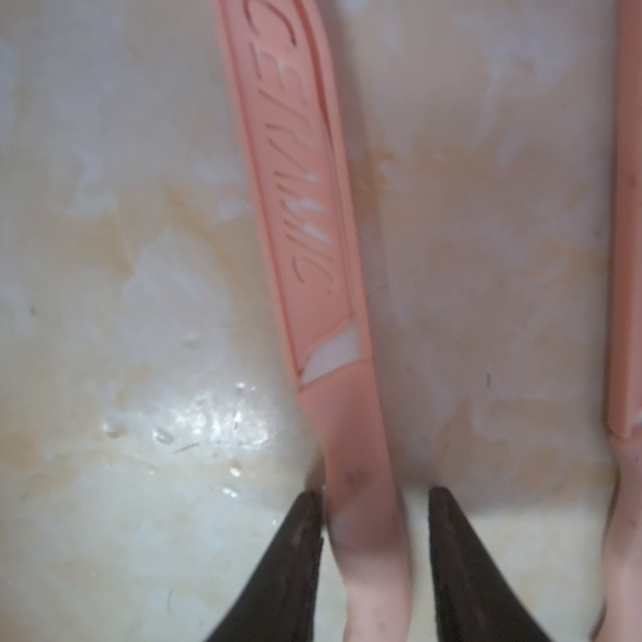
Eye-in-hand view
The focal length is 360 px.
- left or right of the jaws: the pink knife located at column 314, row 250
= left
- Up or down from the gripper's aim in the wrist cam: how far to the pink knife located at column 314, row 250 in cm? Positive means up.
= +6.6
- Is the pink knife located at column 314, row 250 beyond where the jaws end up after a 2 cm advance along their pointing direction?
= No
